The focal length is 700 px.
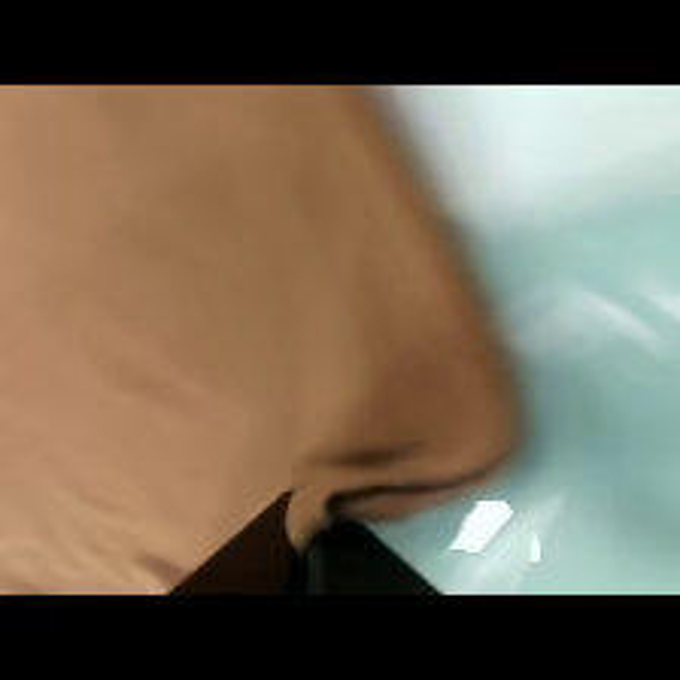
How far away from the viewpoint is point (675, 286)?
0.380ft

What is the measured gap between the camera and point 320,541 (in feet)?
0.541

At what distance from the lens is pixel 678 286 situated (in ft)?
0.380
